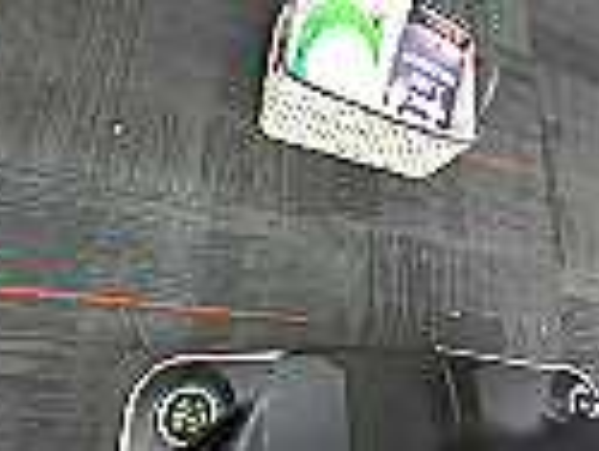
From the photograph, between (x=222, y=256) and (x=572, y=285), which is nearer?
(x=222, y=256)

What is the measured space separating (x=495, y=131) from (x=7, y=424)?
1170 mm

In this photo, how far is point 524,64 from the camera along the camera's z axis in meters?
1.233

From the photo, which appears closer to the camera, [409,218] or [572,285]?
[409,218]

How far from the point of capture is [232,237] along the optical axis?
777 millimetres

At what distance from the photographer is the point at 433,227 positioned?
3.109ft

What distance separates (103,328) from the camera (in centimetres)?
66.4

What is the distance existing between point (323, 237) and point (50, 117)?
0.508 metres

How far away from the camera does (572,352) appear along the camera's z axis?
99.1cm

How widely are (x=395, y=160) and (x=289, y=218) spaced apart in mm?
258

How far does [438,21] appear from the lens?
82.9 centimetres

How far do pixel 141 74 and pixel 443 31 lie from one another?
578mm

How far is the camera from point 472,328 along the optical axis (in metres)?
0.910

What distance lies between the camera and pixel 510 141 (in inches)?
44.08

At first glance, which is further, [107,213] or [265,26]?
[265,26]

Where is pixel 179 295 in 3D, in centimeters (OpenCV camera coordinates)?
(-19.7, 11.5, 71.6)

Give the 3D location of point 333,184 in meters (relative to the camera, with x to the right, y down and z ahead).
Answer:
(0.070, -0.083, 0.883)
